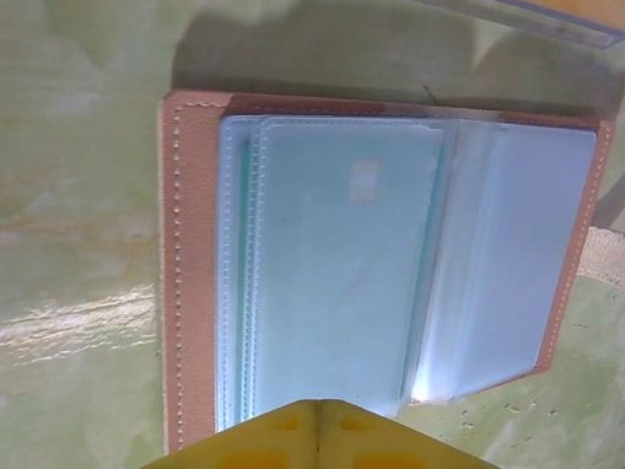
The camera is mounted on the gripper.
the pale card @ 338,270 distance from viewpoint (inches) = 5.1
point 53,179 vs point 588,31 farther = point 588,31
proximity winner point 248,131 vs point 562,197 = point 248,131
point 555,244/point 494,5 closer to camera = point 494,5
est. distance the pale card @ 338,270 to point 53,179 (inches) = 2.8
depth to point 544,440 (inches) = 9.4
